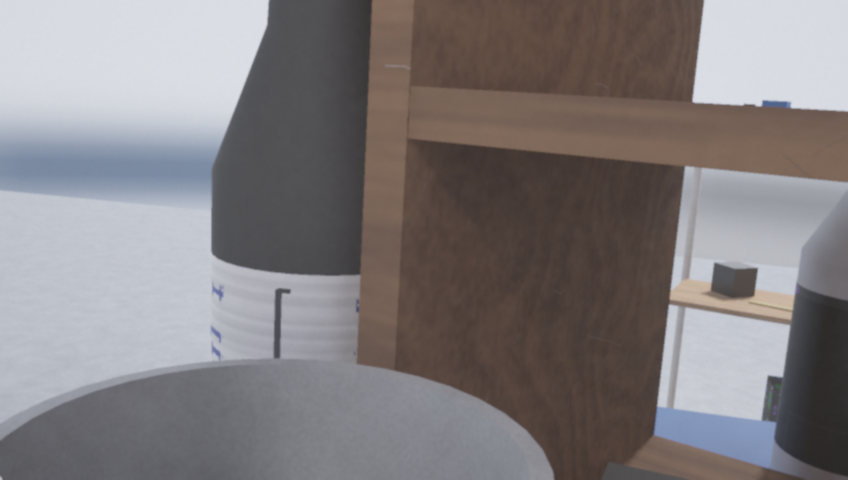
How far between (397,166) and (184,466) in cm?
8.1

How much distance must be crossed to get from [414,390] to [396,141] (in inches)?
2.68

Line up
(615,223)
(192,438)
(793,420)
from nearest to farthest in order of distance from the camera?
1. (192,438)
2. (615,223)
3. (793,420)

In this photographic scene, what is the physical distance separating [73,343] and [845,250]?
2.540m

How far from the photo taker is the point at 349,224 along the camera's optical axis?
20.4 cm

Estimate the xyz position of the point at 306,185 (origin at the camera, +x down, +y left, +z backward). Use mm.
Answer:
(-13, 29, -200)

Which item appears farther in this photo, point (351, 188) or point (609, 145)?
point (351, 188)

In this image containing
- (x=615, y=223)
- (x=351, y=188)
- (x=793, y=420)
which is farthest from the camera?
(x=793, y=420)

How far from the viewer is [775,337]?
302.6 centimetres

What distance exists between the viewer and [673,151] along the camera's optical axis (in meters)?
0.149

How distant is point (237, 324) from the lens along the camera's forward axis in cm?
21.2

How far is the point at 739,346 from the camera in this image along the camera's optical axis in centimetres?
288.6

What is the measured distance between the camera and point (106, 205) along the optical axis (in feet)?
16.758

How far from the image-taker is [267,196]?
0.202 metres

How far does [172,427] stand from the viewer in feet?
0.442

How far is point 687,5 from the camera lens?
12.75 inches

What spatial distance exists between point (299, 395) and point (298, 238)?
6.8 centimetres

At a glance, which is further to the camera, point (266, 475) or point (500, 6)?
point (500, 6)

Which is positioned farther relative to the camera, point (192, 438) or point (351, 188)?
point (351, 188)

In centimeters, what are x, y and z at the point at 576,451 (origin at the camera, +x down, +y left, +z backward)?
(7.8, -5.6, -29.8)

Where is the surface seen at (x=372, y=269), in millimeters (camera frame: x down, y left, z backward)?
(7, 12, -192)

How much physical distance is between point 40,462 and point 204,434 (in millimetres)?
29

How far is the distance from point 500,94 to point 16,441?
0.355 feet
